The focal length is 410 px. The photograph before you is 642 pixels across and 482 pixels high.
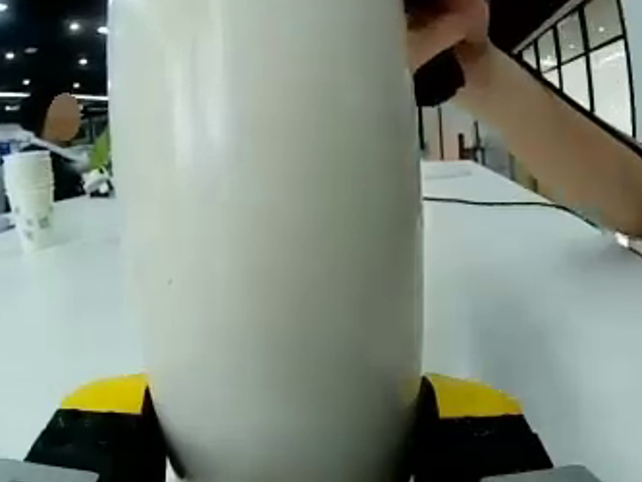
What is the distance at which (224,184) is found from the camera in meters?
0.065

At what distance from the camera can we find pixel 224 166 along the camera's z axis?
0.064 metres

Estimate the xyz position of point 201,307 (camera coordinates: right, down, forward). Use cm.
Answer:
(-2.1, 1.2, 7.1)

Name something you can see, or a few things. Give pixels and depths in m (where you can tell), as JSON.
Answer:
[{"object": "table", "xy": [617, 365]}, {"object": "cup", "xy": [267, 155], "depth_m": 0.064}]

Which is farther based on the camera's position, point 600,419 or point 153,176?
point 600,419

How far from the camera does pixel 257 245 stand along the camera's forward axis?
0.219 feet

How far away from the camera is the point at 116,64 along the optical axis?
68mm

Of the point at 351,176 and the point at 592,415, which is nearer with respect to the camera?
the point at 351,176

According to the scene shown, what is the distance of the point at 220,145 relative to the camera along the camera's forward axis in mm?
64

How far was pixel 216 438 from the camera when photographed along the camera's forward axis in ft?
0.253

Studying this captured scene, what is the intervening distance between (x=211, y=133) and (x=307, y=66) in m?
0.019

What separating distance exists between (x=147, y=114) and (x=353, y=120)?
3.7 cm

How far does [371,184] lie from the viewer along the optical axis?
70 mm

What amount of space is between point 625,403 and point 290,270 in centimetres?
17.6

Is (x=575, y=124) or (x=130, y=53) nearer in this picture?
(x=130, y=53)

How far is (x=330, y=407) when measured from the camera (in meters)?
0.075

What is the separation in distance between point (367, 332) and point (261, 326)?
0.020 m

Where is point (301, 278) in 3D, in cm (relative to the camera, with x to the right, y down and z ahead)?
(-0.3, 0.6, 6.9)
